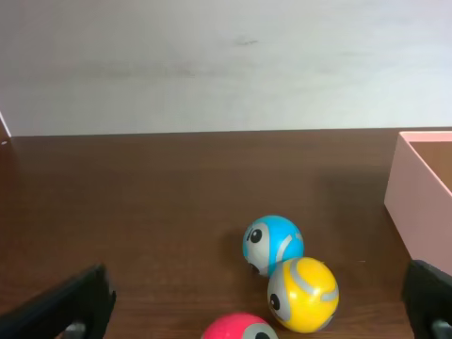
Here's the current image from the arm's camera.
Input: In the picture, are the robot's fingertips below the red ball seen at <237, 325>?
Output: No.
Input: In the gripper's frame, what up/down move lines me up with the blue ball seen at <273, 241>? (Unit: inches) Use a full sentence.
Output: The gripper's vertical error to the blue ball seen at <273, 241>, expressed in its own frame, is 4.2 inches down.
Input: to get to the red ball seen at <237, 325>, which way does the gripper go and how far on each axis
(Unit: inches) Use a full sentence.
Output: The end effector reaches the red ball seen at <237, 325> with its fingertips after moving 0.6 inches left, 4.3 inches down and 2.6 inches forward.
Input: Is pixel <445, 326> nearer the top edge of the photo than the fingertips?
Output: No.
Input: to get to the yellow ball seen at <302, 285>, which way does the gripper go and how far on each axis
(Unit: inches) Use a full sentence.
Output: The end effector reaches the yellow ball seen at <302, 285> with its fingertips after moving 1.3 inches right, 4.3 inches down and 3.9 inches forward.
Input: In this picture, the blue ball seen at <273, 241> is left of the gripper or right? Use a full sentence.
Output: The lateral correction needed for the blue ball seen at <273, 241> is to the right.
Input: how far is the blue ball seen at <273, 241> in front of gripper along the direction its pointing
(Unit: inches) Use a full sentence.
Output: Only counting the approach direction, the blue ball seen at <273, 241> is forward of the fingertip plane by 5.9 inches.
